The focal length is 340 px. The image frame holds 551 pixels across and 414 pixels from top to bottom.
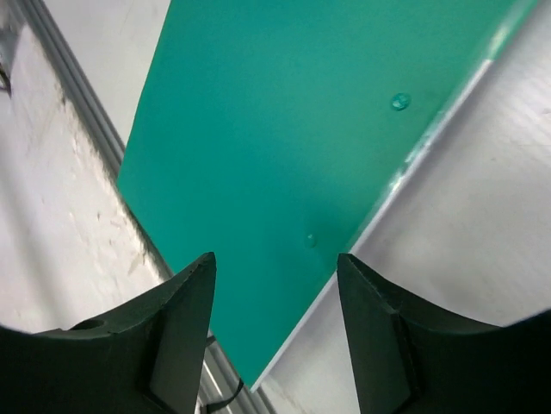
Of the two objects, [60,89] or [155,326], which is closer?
[155,326]

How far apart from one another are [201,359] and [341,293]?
5.9 centimetres

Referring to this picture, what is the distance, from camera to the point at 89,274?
0.383m

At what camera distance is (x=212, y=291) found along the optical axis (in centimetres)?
14.2

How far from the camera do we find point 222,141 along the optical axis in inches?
9.35

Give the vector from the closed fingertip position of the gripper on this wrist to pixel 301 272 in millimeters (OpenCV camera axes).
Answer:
(15, 14, 51)

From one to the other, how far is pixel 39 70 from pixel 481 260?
51.7 centimetres

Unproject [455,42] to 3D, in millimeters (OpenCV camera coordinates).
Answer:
(75, -71, 144)

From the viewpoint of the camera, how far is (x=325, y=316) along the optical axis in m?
0.208

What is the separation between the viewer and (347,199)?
0.587ft

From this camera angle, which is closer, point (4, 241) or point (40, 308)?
point (40, 308)

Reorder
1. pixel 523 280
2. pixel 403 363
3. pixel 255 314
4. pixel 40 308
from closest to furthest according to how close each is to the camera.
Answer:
1. pixel 403 363
2. pixel 523 280
3. pixel 255 314
4. pixel 40 308

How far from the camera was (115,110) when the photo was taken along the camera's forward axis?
13.02 inches

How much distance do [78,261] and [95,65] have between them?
223 mm

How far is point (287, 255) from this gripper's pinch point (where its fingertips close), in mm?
58

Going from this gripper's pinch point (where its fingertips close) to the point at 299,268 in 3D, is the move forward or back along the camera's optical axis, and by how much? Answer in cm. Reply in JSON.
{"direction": "forward", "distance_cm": 5.2}

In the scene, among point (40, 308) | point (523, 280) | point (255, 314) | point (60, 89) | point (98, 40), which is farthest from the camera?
point (40, 308)

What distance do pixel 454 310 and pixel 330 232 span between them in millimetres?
72

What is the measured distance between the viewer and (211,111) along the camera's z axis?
0.242m

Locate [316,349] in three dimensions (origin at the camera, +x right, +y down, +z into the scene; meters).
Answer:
(0.023, 0.089, 0.214)

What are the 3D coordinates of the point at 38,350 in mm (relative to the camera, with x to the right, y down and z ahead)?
(-31, 18, 44)

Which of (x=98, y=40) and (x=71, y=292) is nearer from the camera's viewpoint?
(x=98, y=40)

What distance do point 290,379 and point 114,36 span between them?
1.116 ft

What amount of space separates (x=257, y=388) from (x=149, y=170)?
7.88 inches

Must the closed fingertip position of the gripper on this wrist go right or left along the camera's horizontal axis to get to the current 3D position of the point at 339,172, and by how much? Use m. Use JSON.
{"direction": "right", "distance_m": 0.034}

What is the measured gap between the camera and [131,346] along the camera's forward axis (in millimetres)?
65

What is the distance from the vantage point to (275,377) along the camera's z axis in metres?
0.236
